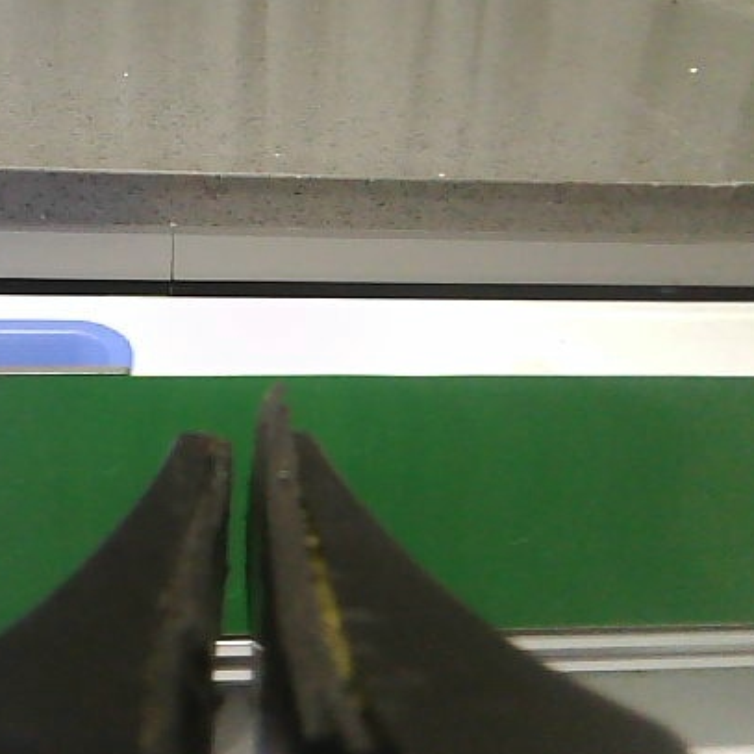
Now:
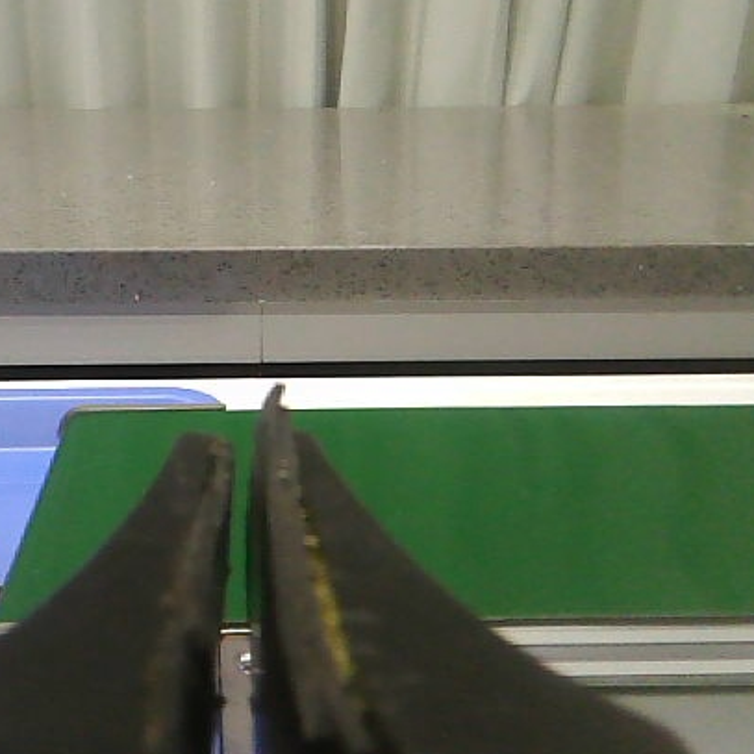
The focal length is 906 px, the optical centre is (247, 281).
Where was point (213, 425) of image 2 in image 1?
[115, 394]
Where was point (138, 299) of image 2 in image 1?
[43, 218]
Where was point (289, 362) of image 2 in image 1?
[200, 280]
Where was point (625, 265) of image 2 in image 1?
[534, 200]
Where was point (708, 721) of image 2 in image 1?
hidden
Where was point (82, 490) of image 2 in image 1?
out of view
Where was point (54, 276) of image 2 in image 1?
out of view
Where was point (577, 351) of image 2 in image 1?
[481, 277]
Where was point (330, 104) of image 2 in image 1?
out of view
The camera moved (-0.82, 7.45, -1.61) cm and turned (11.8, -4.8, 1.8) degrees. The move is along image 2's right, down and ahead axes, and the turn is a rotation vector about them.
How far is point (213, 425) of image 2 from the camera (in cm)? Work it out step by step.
Match in image 1: (115, 394)
Lens distortion: small
With the camera's turn undone = (115, 394) rotated by (-11.8, 4.8, -1.8) degrees = (194, 593)
Shift in y = 593 - 425 = 168 px
Pixels from centre = 593 - 281 = 312 px
Depth = (focal length × move down - pixels from centre × move ahead) / shift = (906 × 7.45 - 312 × (-1.61)) / 168 = (6749.7 - (-502.32)) / 168 = 7252.02 / 168 = 43.2 cm
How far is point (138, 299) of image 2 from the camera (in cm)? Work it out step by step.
Match in image 1: (43, 218)
Lens distortion: small
With the camera's turn undone = (43, 218) rotated by (-11.8, 4.8, -1.8) degrees = (122, 410)
Shift in y = 410 - 299 = 111 px
Pixels from centre = 410 - 281 = 129 px
Depth = (focal length × move down - pixels from centre × move ahead) / shift = (906 × 7.45 - 129 × (-1.61)) / 111 = (6749.7 - (-207.69)) / 111 = 6957.39 / 111 = 62.7 cm
